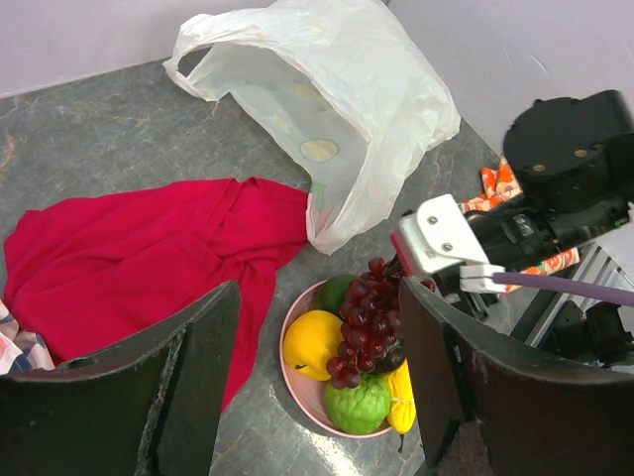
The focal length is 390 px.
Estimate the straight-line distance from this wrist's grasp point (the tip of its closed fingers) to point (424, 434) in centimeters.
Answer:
6.1

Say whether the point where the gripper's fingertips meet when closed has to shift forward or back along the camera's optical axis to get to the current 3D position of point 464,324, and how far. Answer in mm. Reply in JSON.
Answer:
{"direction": "back", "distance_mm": 50}

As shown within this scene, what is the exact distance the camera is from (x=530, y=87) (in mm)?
777

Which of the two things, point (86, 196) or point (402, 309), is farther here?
point (86, 196)

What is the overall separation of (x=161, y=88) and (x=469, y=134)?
24.37 inches

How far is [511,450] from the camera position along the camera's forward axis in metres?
0.065

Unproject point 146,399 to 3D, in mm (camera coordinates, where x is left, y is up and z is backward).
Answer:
(33, -30, -72)

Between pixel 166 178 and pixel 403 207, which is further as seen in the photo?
pixel 403 207

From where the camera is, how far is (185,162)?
0.555m

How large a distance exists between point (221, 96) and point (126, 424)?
2.093 ft

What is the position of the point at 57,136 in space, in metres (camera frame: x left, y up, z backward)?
(0.346, 0.134, -0.502)

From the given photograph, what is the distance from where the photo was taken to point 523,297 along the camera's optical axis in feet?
2.255

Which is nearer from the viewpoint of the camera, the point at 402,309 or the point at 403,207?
the point at 402,309

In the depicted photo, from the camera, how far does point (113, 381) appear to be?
2.40 inches

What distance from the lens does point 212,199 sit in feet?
1.693

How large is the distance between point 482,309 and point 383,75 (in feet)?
1.194

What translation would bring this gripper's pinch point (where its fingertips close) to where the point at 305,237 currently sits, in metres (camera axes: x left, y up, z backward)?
(0.023, 0.021, -0.407)

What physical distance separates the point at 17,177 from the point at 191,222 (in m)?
0.213

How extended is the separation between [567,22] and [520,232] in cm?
62.3

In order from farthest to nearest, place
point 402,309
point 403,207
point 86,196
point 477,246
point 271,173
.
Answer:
point 403,207, point 271,173, point 86,196, point 477,246, point 402,309

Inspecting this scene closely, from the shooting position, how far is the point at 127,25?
0.539 meters

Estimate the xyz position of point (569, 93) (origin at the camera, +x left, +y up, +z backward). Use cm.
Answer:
(-47.3, 27.9, -73.6)

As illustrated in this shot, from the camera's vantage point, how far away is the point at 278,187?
58.0 centimetres

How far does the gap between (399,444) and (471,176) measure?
1.723 feet

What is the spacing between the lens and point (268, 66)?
0.636 m

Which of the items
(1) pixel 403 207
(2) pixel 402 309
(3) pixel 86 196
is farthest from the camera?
(1) pixel 403 207

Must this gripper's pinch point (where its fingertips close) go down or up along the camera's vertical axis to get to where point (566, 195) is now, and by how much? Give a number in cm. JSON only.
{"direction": "up", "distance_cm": 4.7}
